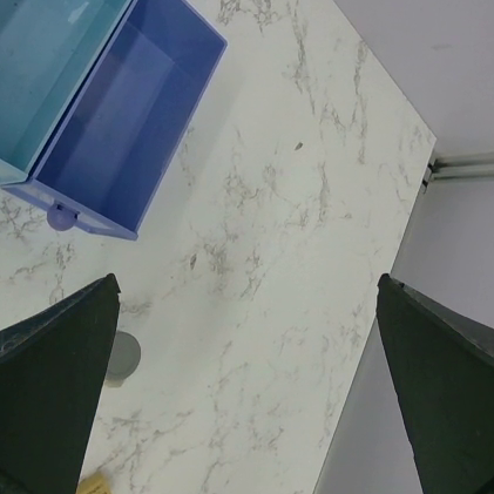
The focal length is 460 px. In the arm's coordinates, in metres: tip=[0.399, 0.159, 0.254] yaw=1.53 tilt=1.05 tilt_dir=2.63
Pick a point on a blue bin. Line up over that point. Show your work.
Blue bin: at (95, 178)
Where the gripper would land: (44, 258)
Error right in the image ~ 0.037 m
Error up in the image ~ 0.061 m
Image right, in the arm's axes = (cos(yaw), sin(yaw)) = (cos(1.53), sin(1.53)) = (0.041, 0.999)
Image up, in the arm's axes = (-sin(yaw), cos(yaw)) = (-0.999, 0.041)
Move = error right * image right + error up * image up = 0.037 * (0.041, 0.999) + 0.061 * (-0.999, 0.041) = (-0.059, 0.039) m
New position = tip + move = (0.399, 0.159) + (-0.059, 0.039) = (0.340, 0.198) m
Length of the move = sqrt((-0.059)**2 + 0.039**2) = 0.071 m
Lined up before moving (within 0.02 m)? 0.071 >= 0.02, so no
